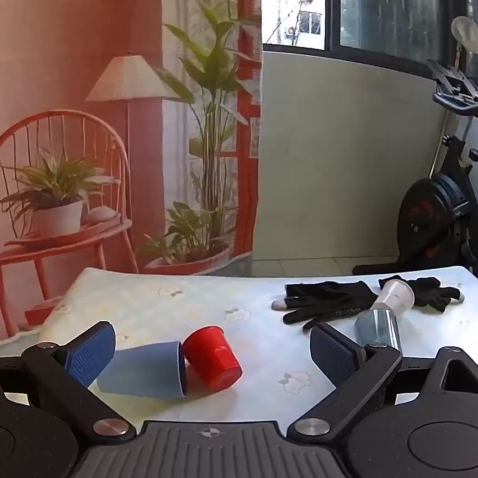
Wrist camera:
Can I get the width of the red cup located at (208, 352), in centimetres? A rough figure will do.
5 cm
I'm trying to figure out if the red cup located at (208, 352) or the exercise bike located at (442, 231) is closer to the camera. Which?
the red cup
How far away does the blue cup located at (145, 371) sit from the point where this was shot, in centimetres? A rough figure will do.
38 cm
